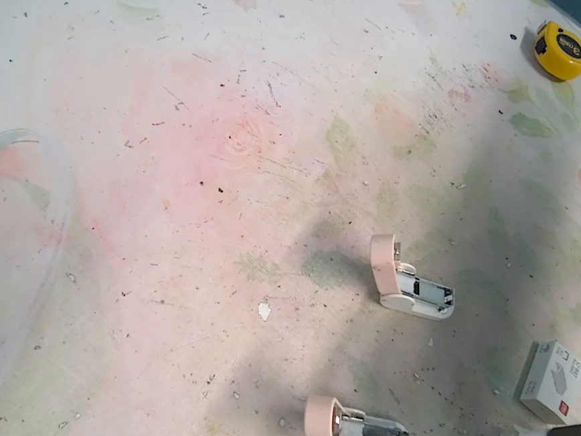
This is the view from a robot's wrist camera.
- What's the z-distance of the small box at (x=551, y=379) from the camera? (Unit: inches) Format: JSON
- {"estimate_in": 14.0}
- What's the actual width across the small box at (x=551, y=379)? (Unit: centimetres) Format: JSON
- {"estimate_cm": 4.4}
